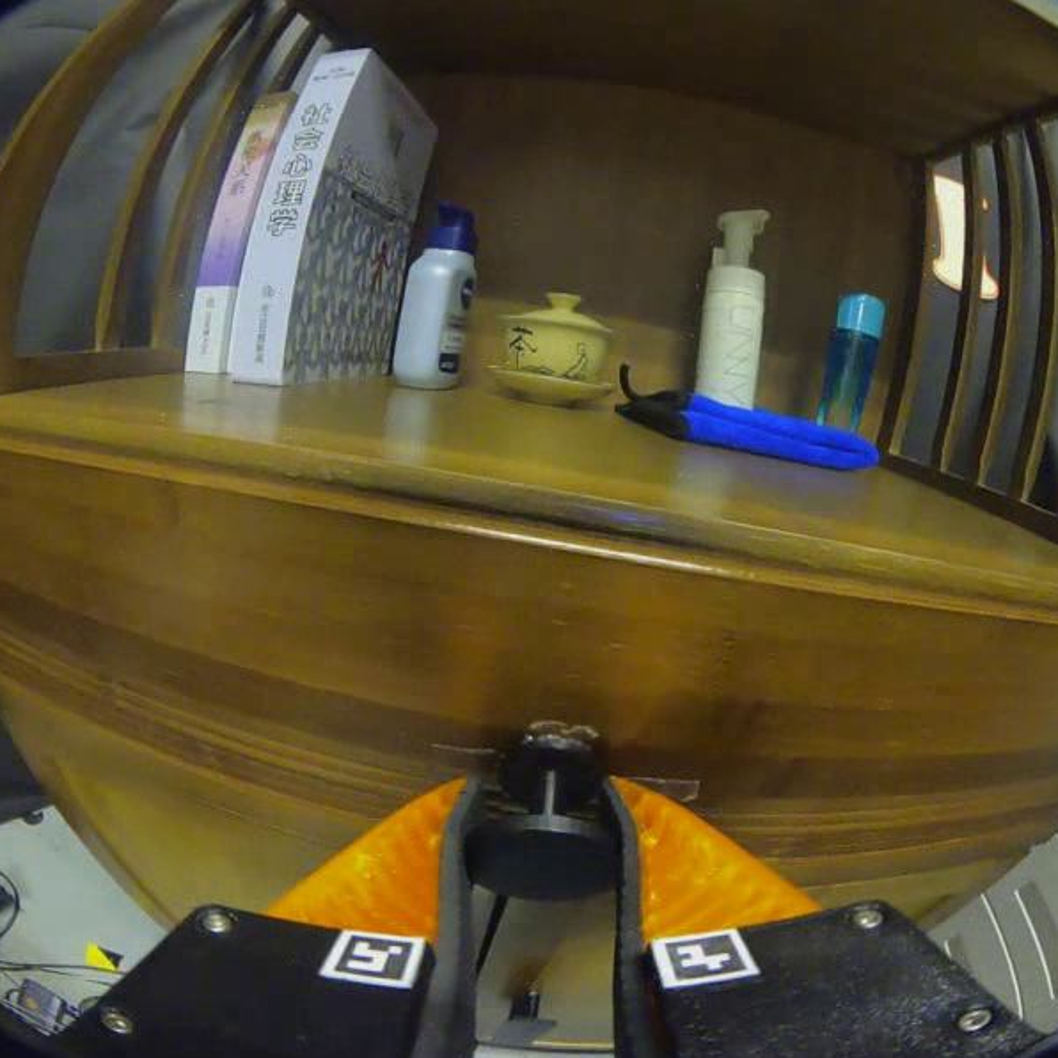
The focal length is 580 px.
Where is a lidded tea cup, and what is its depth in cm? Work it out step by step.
Pixel: (556, 350)
Edge pixels: (499, 349), (606, 349)
Size in the image = 606 − 499 = 107 px
True size ≈ 6.7 cm
Depth = focal length × true size / size in the image = 580 × 6.7 / 107 = 36.3 cm
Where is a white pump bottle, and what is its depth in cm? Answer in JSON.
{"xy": [732, 315], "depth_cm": 35.6}
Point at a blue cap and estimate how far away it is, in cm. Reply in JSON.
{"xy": [453, 231], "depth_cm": 30.8}
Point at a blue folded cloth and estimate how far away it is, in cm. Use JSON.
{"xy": [762, 430], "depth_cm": 30.1}
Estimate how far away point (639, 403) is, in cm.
34.7
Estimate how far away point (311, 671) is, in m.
0.15
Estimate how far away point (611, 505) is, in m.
0.14
